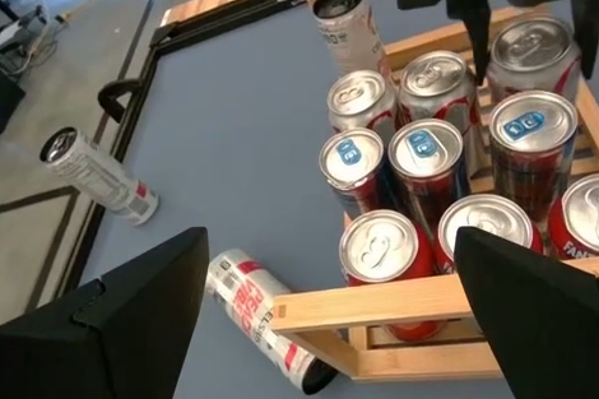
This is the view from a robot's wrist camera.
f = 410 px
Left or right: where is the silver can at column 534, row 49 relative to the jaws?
Right.

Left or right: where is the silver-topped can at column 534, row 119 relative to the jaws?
Right.

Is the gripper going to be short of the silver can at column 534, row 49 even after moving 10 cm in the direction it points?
Yes.

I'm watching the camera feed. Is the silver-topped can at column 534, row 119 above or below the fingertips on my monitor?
Above.

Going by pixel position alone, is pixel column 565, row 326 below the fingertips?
Yes.

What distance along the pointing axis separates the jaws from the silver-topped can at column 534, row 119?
17.5 cm.

